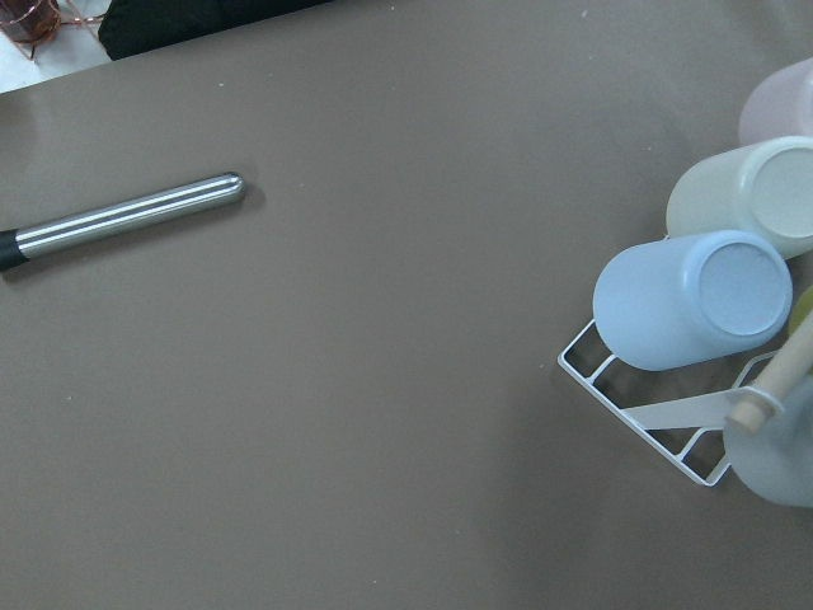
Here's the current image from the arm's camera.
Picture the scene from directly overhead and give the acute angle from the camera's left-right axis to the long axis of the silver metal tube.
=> 15 degrees.
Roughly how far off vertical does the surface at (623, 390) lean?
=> 88 degrees.
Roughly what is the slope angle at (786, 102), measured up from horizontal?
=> 80 degrees.
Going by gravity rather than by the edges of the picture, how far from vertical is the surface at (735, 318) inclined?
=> 79 degrees.
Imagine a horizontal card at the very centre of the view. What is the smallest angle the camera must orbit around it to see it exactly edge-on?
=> 76 degrees.
